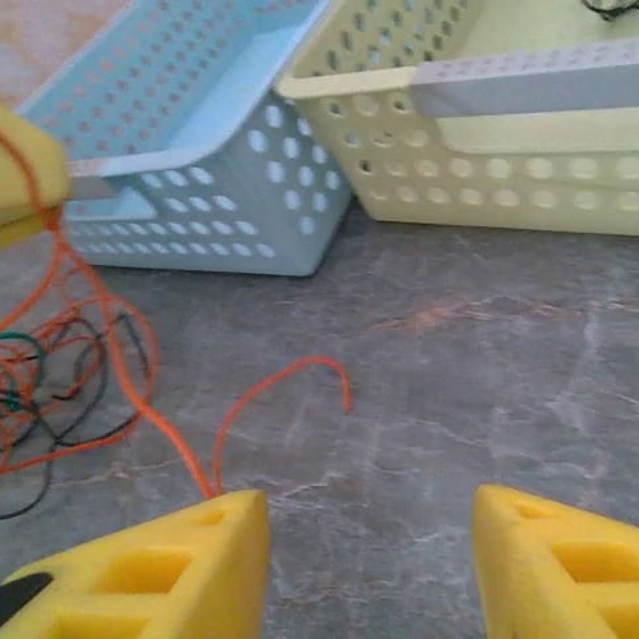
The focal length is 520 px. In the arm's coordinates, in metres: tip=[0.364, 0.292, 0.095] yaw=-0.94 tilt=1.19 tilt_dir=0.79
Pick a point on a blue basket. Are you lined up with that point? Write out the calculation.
Blue basket: pixel (214, 179)
Going straight down, the gripper lands at: (465, 600)
Error right in the image ≈ -0.062 m
Error up in the image ≈ 0.133 m
Image right, in the arm's axes = (cos(yaw), sin(yaw)) = (cos(-0.94), sin(-0.94)) = (0.590, -0.808)
Image up, in the arm's axes = (-sin(yaw), cos(yaw)) = (0.808, 0.590)
Move = error right · image right + error up · image up = -0.062 · (0.590, -0.808) + 0.133 · (0.808, 0.590) = (0.071, 0.129) m
New position = tip + move = (0.364, 0.292) + (0.071, 0.129) = (0.435, 0.421) m
Distance to move = √(0.071² + 0.129²) = 0.147 m
Lined up (within 0.02 m)? 0.147 ≥ 0.02, so no
